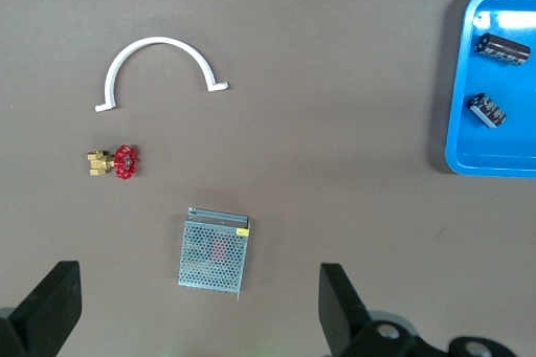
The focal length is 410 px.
How far am I from the white curved clamp at column 214, row 86, measured at the fingertips?

Around 44.5 cm to the white curved clamp at column 214, row 86.

